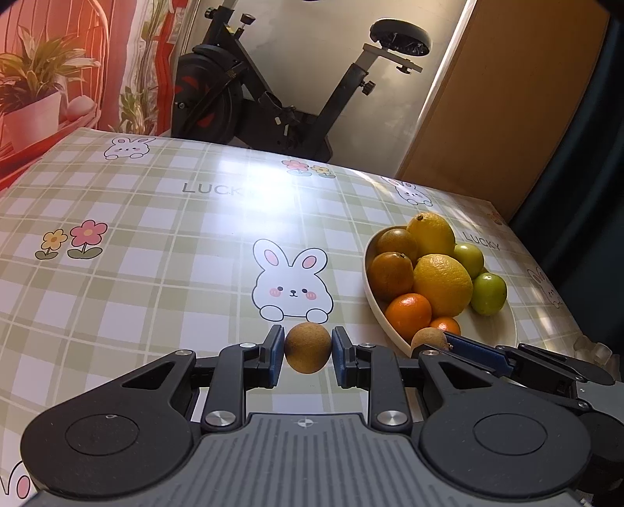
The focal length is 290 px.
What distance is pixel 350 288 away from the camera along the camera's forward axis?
0.265 m

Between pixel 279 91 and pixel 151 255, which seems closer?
pixel 151 255

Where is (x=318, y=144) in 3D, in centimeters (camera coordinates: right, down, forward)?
(4.5, -41.9, 97.4)

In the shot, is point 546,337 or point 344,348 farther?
point 546,337

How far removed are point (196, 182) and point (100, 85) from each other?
0.457 m

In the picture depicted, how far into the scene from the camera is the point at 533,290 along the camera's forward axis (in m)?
0.364

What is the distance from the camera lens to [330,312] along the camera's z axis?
0.238 m

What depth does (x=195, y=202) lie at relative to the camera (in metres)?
0.288

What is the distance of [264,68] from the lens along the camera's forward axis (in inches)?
43.19

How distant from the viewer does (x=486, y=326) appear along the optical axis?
0.881ft

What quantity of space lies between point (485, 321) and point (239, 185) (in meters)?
0.323

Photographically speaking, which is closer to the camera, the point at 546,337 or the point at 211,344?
the point at 211,344

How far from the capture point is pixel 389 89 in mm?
1050

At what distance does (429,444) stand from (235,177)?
0.346 meters

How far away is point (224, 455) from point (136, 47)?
88.5 centimetres

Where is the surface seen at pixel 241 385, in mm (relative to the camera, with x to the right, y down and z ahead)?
(-18, 34, 76)

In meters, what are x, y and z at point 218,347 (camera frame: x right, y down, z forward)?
(-0.060, 0.058, 0.190)

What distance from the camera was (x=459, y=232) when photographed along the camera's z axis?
408 mm

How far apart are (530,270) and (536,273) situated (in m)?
0.019

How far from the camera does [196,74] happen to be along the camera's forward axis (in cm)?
90.7

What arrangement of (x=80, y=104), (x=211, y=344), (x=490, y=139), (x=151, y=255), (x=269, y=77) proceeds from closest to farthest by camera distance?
1. (x=211, y=344)
2. (x=151, y=255)
3. (x=80, y=104)
4. (x=490, y=139)
5. (x=269, y=77)

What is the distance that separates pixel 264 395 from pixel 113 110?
0.768 m

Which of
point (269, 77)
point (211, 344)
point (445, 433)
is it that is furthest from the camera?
point (269, 77)
